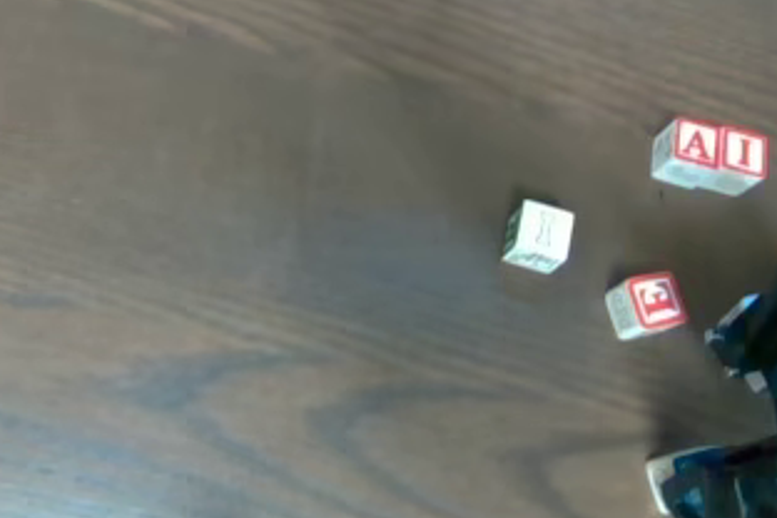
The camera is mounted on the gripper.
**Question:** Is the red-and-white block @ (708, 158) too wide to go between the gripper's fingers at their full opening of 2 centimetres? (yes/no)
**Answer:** Yes.

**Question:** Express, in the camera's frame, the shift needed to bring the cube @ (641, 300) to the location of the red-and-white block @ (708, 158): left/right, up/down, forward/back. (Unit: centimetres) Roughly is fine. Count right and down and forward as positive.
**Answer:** +5, -8, +3

